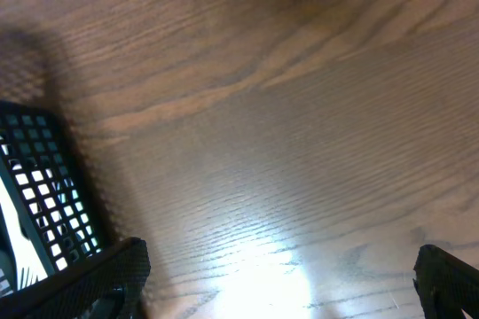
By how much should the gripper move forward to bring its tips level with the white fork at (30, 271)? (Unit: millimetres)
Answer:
145 millimetres.
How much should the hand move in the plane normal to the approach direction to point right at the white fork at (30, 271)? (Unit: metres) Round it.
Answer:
Left: 0.26 metres, down: 0.16 metres.
